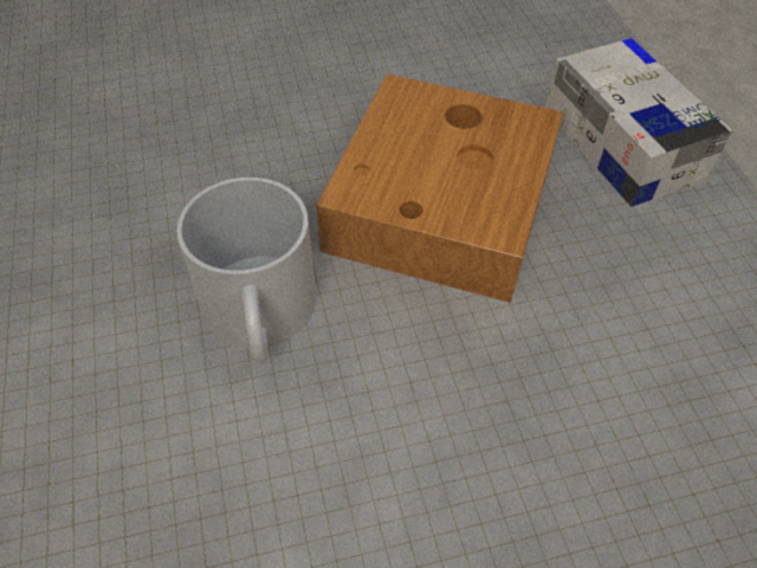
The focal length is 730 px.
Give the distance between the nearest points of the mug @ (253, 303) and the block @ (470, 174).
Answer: 0.9 inches.
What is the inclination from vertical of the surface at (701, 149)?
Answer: 0°.
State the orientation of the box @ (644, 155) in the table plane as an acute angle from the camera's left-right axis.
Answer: 66°.
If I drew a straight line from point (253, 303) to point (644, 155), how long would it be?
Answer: 13.2 inches.
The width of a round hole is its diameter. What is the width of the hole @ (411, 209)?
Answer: 0.7 inches.
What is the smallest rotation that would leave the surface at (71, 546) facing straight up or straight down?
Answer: 0°.
